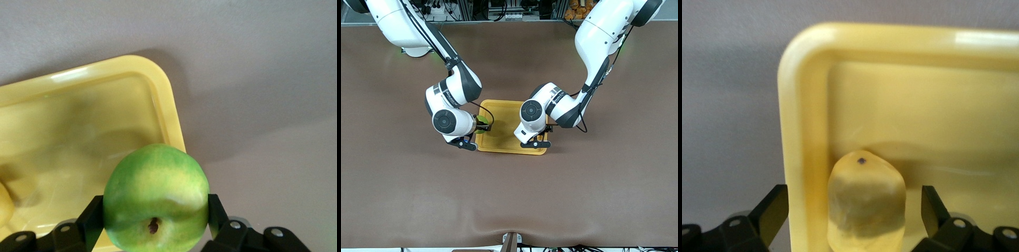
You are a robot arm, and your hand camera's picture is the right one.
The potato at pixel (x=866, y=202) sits 0.8 in from the gripper's fingertips.
